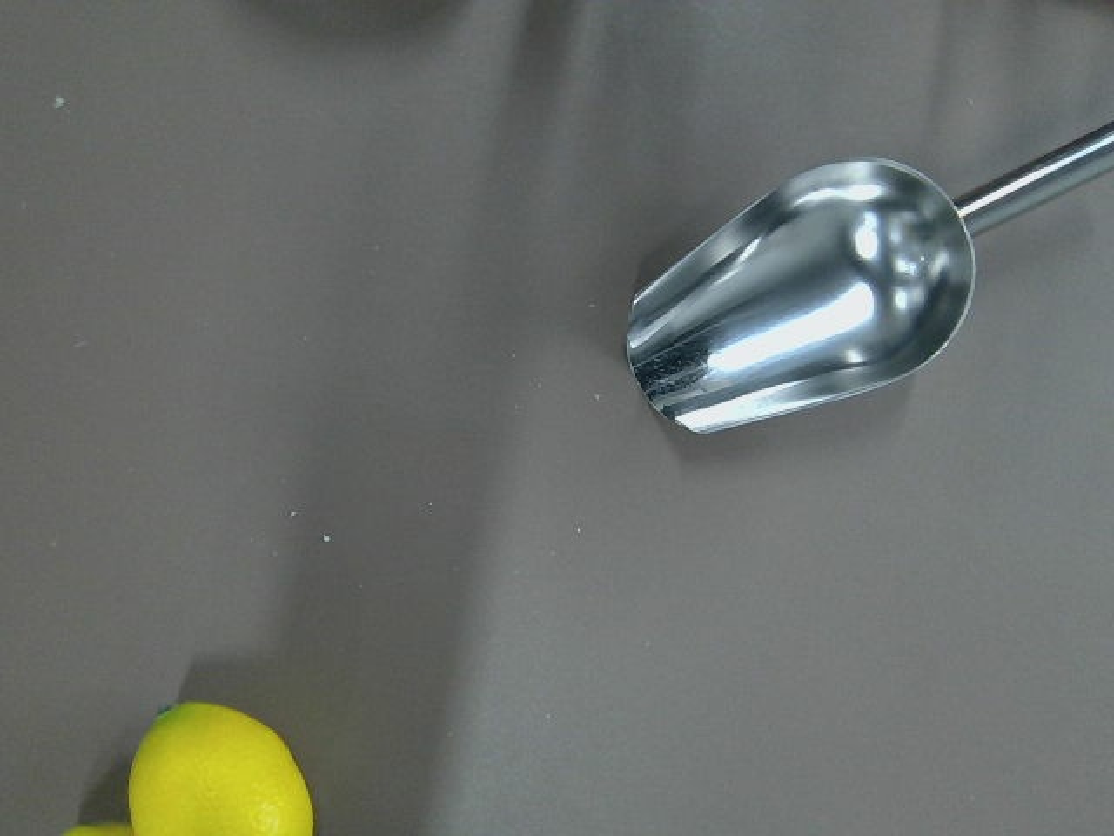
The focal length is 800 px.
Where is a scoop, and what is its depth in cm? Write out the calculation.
Location: (838, 283)
Opposite edges: (844, 162), (914, 370)
Size in the image = sqrt((914 - 844)^2 + (370 - 162)^2) = 219 px
Actual size: about 9.3 cm
Distance = focal length * actual size / size in the image = 800 * 9.3 / 219 = 34.0 cm
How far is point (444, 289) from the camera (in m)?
0.380
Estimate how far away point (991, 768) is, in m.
0.369
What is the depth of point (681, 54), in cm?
38.1
